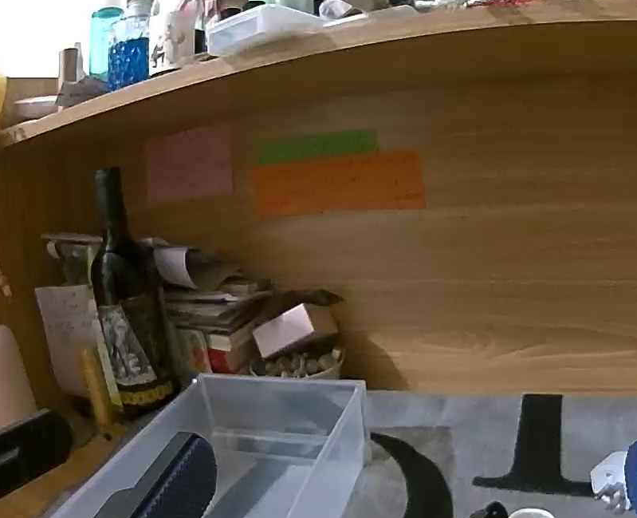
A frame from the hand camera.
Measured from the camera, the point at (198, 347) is fifty-four centimetres away.
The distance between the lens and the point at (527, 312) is fifty centimetres.
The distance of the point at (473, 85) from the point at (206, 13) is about thirty centimetres.
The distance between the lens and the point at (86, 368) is fifty-five centimetres.
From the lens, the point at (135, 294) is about forty-eight centimetres away.
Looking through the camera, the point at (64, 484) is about forty-three centimetres away.
